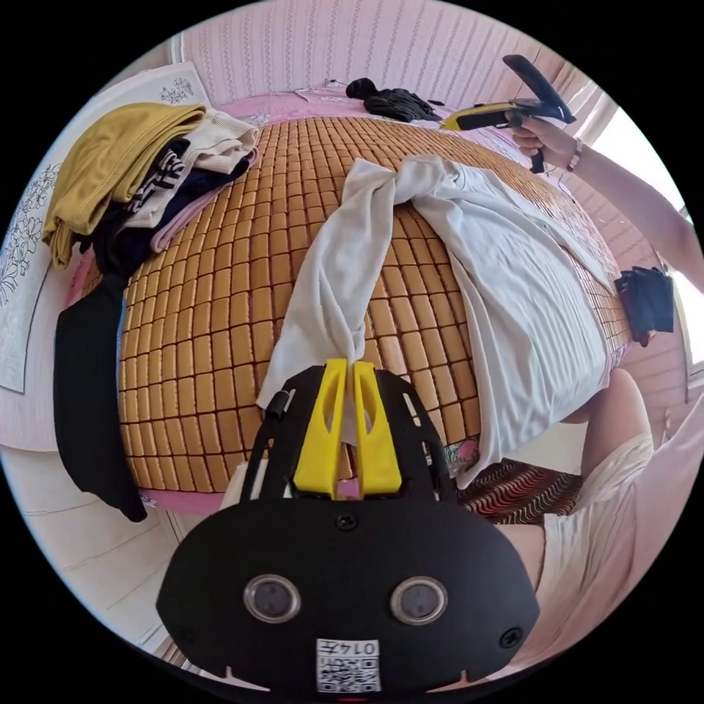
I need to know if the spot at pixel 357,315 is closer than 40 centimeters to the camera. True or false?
True
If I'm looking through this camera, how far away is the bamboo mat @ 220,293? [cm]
19.7 centimeters
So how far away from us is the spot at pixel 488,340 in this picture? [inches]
8.3 inches
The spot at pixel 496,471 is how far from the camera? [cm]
44.7 centimeters
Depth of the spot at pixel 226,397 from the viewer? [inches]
6.9 inches
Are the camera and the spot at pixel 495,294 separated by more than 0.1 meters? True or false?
True
